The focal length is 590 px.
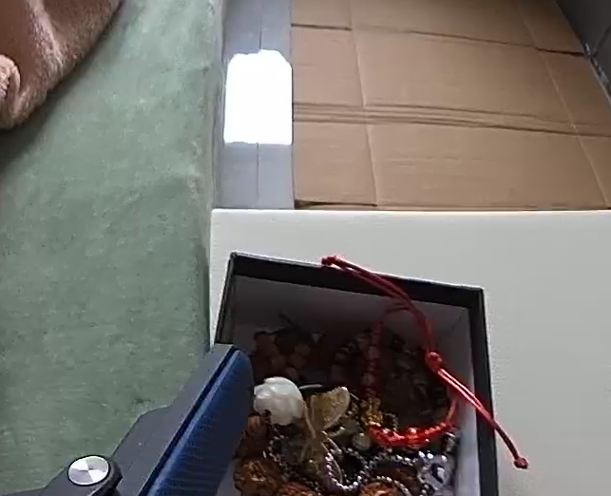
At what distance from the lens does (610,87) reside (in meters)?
1.087

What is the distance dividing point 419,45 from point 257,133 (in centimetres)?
41.7

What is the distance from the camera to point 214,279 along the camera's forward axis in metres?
0.283

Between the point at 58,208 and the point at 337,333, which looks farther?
the point at 58,208

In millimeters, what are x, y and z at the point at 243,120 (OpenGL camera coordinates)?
(-106, 207, -950)

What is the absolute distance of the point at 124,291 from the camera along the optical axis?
0.907 feet

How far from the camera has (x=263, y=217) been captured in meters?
0.307

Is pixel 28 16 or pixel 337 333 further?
pixel 28 16

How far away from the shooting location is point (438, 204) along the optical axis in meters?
0.888

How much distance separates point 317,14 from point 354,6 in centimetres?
9.2

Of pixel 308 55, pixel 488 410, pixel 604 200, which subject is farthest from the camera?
pixel 308 55

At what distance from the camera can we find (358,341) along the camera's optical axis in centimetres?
24.3

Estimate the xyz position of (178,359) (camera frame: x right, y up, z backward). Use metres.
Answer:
(-0.060, -0.051, -0.263)

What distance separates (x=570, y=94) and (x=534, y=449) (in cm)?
102.3

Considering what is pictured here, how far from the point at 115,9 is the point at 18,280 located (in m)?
0.211

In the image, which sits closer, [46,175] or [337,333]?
[337,333]

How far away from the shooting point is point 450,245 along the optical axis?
31.0 centimetres

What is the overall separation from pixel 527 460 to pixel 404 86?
2.908ft

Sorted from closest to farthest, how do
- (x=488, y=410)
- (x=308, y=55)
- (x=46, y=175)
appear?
(x=488, y=410)
(x=46, y=175)
(x=308, y=55)

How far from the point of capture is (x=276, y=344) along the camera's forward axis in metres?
0.239

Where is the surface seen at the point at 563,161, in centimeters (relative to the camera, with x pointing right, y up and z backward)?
(46.0, 15.4, -96.8)

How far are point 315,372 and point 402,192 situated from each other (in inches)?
27.19

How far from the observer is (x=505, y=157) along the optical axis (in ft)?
3.144
